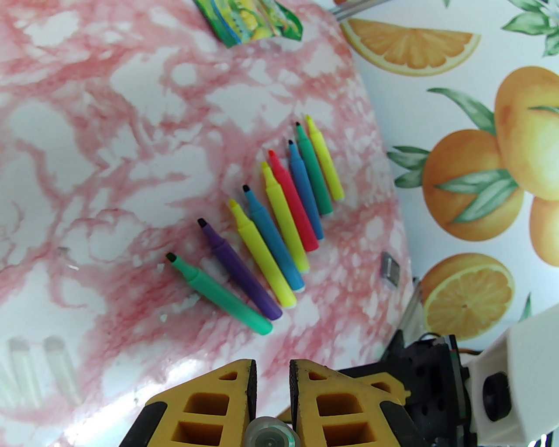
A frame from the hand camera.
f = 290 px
I'd like to know the distance between the pen cap seen at (270,434) and the bench seen at (86,131). [centimeters] Answer in JSON.
=> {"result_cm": 20.3}
I'd like to know the distance between the spot at (93,405) and the spot at (410,43). [centimeters] Answer in JSON.
=> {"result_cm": 80.0}
I'd like to know the distance between the spot at (453,106) and the spot at (398,322). [centimeters] Answer in JSON.
=> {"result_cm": 49.1}
I'd like to know the distance between the spot at (279,160) and the spot at (423,197). [centimeters] Answer in JSON.
=> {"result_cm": 49.3}
In terms of distance from the camera, by what margin does the bench seen at (86,131) exceed the pen cap seen at (270,434) in centimeters? Answer in JSON.
=> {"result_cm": 11.0}
Tell me: the spot at (398,322) or the spot at (93,405), which is nearer the camera? Answer in JSON.
=> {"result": "spot at (93,405)"}
Depth reading at the spot at (423,197) in centimeters? Answer in JSON.
=> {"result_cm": 64.1}
